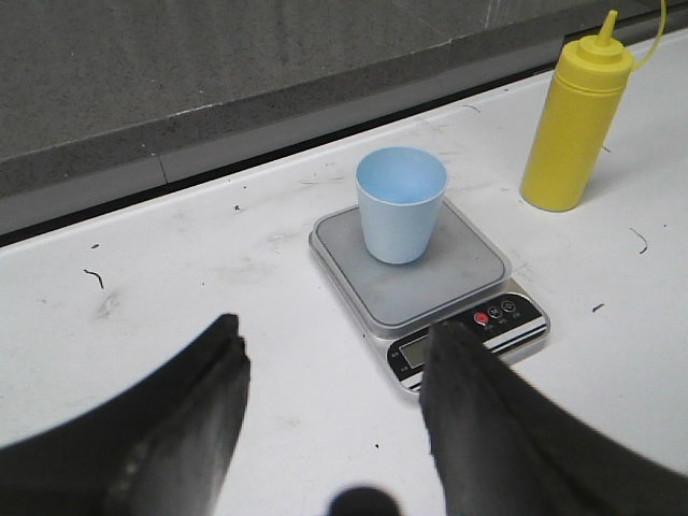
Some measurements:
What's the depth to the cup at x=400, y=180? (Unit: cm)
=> around 46.1cm
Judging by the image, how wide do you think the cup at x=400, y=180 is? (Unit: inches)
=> around 2.5in
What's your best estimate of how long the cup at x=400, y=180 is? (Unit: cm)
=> around 9.8cm
